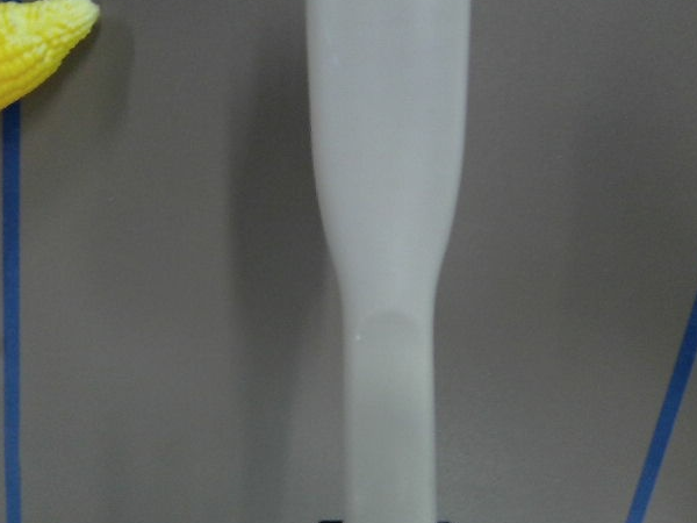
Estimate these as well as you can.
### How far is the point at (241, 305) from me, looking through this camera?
31.1 centimetres

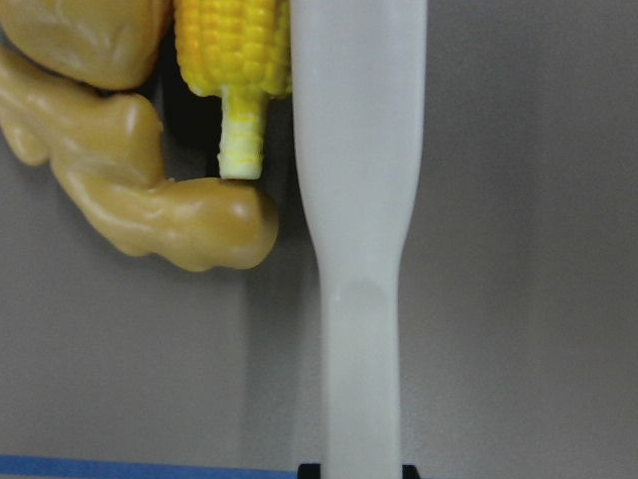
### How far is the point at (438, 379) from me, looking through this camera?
22.7 centimetres

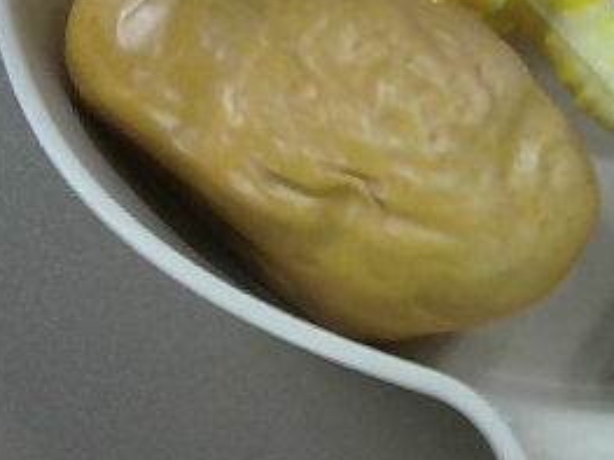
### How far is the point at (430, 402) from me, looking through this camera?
20.9 centimetres

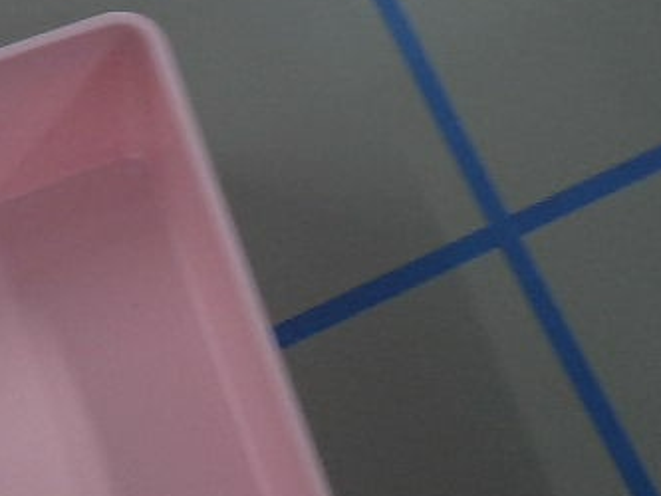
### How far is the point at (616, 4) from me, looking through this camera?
42.1 centimetres

